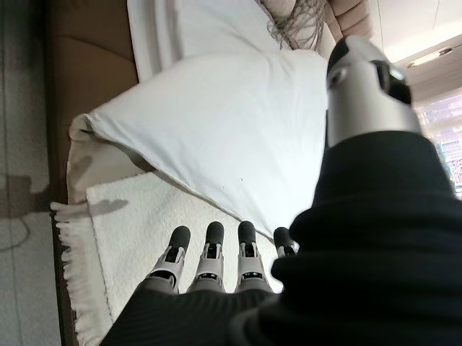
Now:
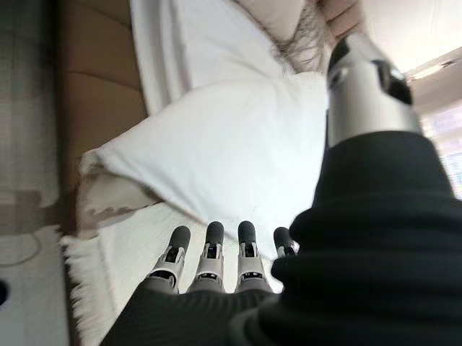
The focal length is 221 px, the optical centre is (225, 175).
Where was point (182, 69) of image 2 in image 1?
[175, 38]
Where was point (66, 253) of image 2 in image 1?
[54, 218]
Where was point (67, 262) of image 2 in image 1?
[56, 226]
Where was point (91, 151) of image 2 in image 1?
[80, 116]
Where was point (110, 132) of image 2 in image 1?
[100, 101]
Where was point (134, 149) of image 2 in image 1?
[124, 116]
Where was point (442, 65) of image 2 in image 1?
[441, 52]
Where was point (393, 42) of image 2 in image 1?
[394, 25]
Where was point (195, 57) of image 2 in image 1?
[188, 25]
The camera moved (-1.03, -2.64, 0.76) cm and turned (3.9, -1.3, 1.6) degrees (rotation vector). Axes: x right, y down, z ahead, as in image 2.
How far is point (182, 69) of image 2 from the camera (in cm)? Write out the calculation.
In image 1: (175, 38)
Lens distortion: small
Without the rotation = (175, 38) rotated by (-3.9, 1.3, -1.6) degrees = (179, 60)
Parallax in y = 60 - 69 = -9 px, too small to triangulate
Depth ≈ 54.0 cm
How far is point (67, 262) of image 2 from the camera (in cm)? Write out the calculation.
In image 1: (56, 226)
Lens distortion: small
Without the rotation = (56, 226) rotated by (-3.9, 1.3, -1.6) degrees = (62, 246)
Parallax in y = 246 - 262 = -16 px
Pixels from centre = 246 - 175 = 71 px
Depth = (focal length × move down - pixels from centre × move ahead) / parallax = (221 × (-2.64) - 71 × 0.76) / (-16) = (-583.44 - 53.96) / (-16) = -637.4 / (-16) = 39.8 cm
